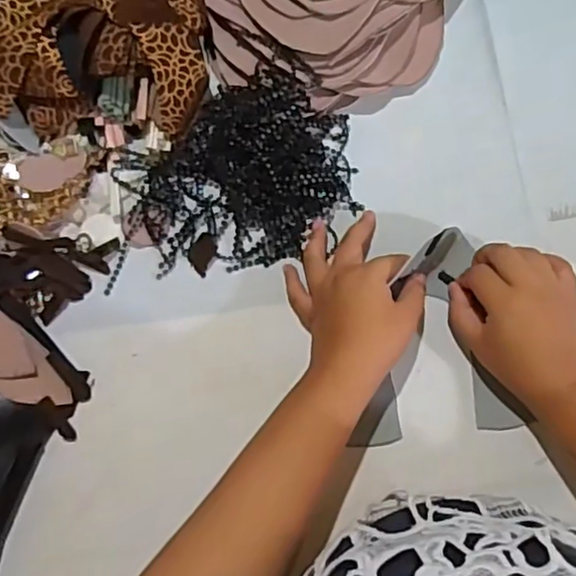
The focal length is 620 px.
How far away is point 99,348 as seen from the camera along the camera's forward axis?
49.8cm

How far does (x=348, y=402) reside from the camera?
386 millimetres

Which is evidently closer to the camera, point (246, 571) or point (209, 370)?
point (246, 571)

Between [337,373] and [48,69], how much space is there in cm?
32.4

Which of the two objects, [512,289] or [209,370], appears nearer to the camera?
[512,289]

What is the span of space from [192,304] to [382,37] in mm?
261

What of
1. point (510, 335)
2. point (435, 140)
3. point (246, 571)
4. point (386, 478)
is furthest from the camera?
point (435, 140)

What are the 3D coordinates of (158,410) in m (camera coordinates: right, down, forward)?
(-0.094, 0.090, 0.483)

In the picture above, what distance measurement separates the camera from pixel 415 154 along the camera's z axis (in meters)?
0.499

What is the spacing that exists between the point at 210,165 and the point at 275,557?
29.6 centimetres

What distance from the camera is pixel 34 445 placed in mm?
480

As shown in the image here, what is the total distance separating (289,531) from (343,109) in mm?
321

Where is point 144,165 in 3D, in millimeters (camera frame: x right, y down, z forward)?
(-116, -102, 519)

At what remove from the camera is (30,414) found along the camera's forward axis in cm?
48.1

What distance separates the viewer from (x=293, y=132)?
484mm

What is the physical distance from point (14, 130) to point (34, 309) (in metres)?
0.140

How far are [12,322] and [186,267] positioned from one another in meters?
0.133

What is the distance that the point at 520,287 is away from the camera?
402 mm

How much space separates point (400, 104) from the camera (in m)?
0.503

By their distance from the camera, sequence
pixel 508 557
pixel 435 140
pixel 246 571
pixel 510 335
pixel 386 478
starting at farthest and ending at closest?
pixel 435 140 > pixel 386 478 > pixel 510 335 > pixel 246 571 > pixel 508 557

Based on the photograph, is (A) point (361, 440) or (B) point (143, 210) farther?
(B) point (143, 210)

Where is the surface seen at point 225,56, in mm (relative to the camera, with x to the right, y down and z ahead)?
(-53, -197, 522)

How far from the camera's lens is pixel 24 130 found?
1.663 feet
